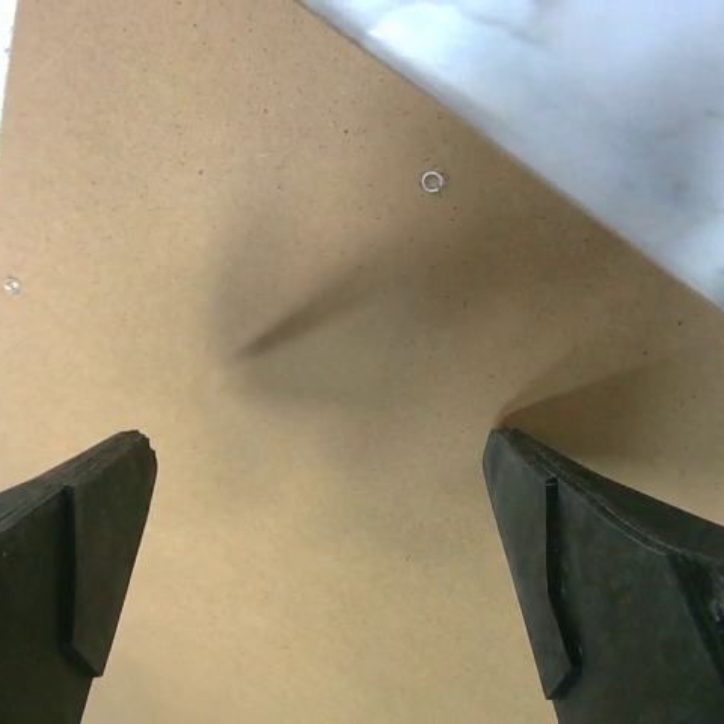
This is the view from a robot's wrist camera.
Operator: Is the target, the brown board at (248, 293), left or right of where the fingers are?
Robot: Going by the photo, left.
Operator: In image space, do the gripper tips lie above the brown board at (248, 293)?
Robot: No.
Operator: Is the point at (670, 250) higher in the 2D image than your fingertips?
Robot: Yes.
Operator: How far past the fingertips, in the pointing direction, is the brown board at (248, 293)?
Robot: Close to 1.2 inches.
